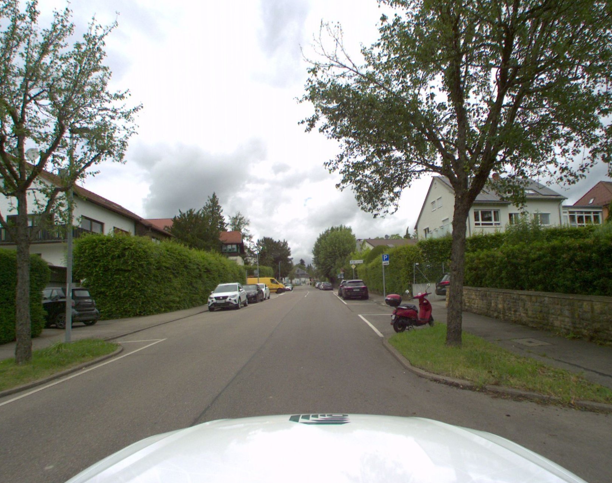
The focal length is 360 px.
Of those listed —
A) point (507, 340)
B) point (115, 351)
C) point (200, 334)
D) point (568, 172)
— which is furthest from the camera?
point (200, 334)

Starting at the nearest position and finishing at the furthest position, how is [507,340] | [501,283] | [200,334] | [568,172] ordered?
[568,172] → [507,340] → [200,334] → [501,283]

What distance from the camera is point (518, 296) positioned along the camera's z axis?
977 centimetres

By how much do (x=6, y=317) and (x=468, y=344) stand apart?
39.2ft

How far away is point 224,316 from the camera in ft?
51.5

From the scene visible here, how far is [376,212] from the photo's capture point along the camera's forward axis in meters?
9.41

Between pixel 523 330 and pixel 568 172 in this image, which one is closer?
pixel 568 172

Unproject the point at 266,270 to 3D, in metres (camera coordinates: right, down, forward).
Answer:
(-7.18, 5.44, 66.34)

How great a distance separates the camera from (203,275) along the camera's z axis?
26052mm

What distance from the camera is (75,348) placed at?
8271mm

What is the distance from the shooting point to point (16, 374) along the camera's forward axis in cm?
633

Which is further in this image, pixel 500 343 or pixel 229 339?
pixel 229 339

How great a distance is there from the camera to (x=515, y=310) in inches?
390

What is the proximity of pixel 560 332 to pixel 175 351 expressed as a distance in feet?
28.9

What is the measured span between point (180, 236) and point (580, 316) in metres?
53.9

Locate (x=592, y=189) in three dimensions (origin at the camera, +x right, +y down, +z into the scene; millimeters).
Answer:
(40177, -7040, 50491)

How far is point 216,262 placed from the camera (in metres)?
29.8

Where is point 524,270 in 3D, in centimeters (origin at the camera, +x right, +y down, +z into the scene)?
(607, 80, 982)

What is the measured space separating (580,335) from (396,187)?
520cm

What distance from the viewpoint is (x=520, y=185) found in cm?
796

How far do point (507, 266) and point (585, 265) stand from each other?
298 cm

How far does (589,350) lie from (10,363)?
36.7ft
